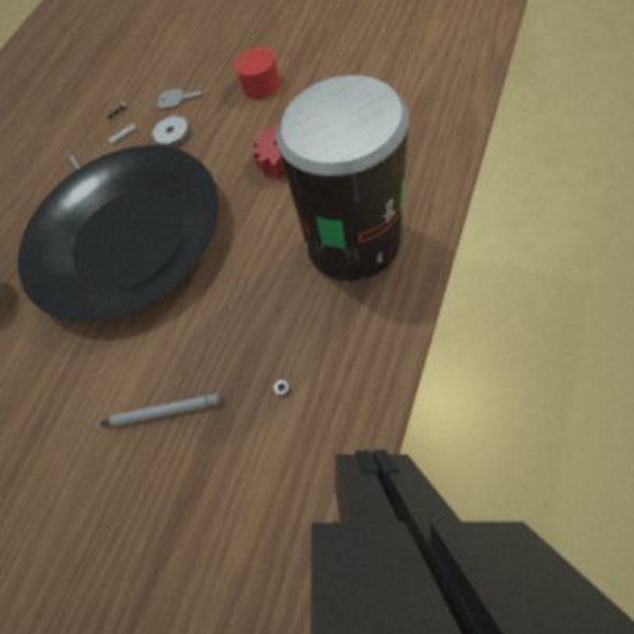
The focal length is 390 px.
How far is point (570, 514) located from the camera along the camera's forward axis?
2.329ft

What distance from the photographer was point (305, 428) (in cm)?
25.7

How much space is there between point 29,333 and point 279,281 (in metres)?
0.225

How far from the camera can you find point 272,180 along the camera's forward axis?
0.371m

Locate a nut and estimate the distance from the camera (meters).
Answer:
(284, 391), 0.267 meters

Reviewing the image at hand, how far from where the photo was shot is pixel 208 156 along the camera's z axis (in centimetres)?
40.0

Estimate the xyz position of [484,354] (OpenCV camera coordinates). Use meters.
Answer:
(0.386, 0.094, 0.889)

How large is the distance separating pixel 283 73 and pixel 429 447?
709mm

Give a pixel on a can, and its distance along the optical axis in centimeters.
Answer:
(347, 172), 21.3 centimeters

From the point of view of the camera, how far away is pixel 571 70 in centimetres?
126.4

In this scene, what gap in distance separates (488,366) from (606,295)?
323 millimetres

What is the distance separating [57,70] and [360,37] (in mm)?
375

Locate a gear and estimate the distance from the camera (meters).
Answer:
(268, 153), 0.361 meters

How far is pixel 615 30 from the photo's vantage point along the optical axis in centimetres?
131.0

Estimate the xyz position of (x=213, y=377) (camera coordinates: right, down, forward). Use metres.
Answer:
(-0.078, 0.048, 0.286)

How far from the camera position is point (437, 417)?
2.744 ft

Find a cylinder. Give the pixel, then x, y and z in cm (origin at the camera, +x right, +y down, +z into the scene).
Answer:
(257, 73), at (-5.8, -23.0, 40.6)

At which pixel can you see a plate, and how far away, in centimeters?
[119,234], 36.6 centimeters

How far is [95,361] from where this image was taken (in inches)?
12.17

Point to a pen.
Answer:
[163,410]
